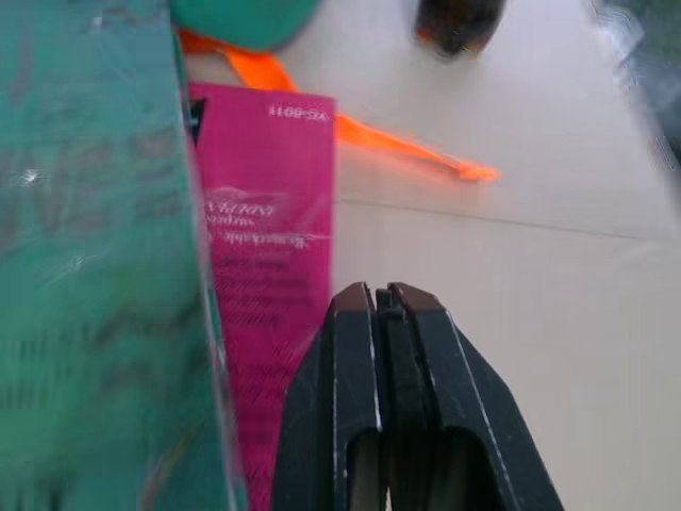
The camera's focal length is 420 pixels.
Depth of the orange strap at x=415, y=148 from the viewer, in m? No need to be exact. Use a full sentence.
The distance from the camera to the orange strap at x=415, y=148 comes out to 0.24 m.
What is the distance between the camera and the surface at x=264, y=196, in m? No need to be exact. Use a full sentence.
Seen from the camera, the surface at x=264, y=196 lies at a depth of 0.15 m.
